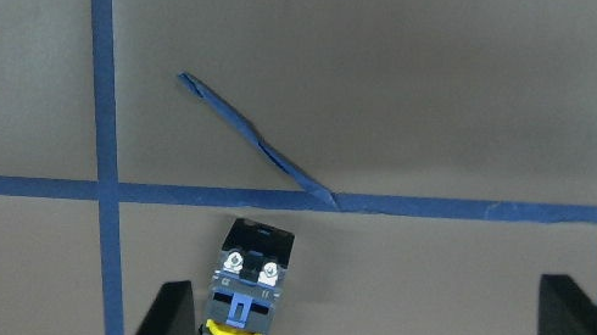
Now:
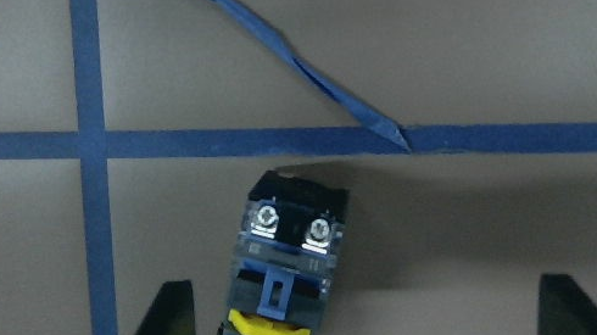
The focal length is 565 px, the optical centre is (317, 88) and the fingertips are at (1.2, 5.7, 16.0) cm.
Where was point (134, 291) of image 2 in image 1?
[137, 297]
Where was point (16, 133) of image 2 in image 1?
[50, 179]
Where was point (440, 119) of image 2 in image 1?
[361, 190]
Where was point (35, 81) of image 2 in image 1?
[66, 143]
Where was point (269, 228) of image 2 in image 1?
[236, 267]
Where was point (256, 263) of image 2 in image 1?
[226, 290]
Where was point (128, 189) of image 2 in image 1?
[134, 224]
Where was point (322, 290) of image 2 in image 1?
[270, 309]
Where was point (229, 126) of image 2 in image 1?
[210, 185]
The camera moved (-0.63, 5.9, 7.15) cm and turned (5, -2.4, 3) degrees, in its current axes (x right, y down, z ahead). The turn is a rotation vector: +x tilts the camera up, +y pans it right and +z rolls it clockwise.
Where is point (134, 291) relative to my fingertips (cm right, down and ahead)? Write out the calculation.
Same point in image 1: (137, 297)
Lens distortion: small
With the camera's turn undone = (137, 297) rotated by (-5, 2.4, -3) degrees = (169, 361)
Parallax in y = 361 - 291 = 70 px
Pixels from centre = 361 - 88 = 273 px
Depth = (focal length × move down - pixels from centre × move ahead) / parallax = (565 × 5.9 - 273 × 7.15) / 70 = (3333.5 - 1951.95) / 70 = 1381.55 / 70 = 19.7 cm
Right of the camera = (x - centre x) × depth / focal length = (134 - 317) × 19.7 / 565 = -6.4 cm
Down from the camera = (y - centre y) × depth / focal length = (291 - 88) × 19.7 / 565 = 7.1 cm
Offset = (right, down, depth) - fingertips = (-6.4, 7.1, 19.7) - (1.2, 5.7, 16.0) = (-7.6, 1.4, 3.7) cm
Would the fingertips close on that exact spot? no
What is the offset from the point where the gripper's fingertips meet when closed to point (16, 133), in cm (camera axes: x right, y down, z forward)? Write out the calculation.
Same point in image 1: (50, 179)
Lens distortion: small
With the camera's turn undone = (50, 179) rotated by (-5, 2.4, -3) degrees = (80, 242)
Parallax in y = 242 - 133 = 109 px
Pixels from centre = 242 - 88 = 154 px
Depth = (focal length × move down - pixels from centre × move ahead) / parallax = (565 × 5.9 - 154 × 7.15) / 109 = (3333.5 - 1101.1) / 109 = 2232.4 / 109 = 20.5 cm
Right of the camera = (x - centre x) × depth / focal length = (16 - 317) × 20.5 / 565 = -10.9 cm
Down from the camera = (y - centre y) × depth / focal length = (133 - 88) × 20.5 / 565 = 1.6 cm
Offset = (right, down, depth) - fingertips = (-10.9, 1.6, 20.5) - (1.2, 5.7, 16.0) = (-12.1, -4.1, 4.5) cm
Would the fingertips close on that exact spot? no
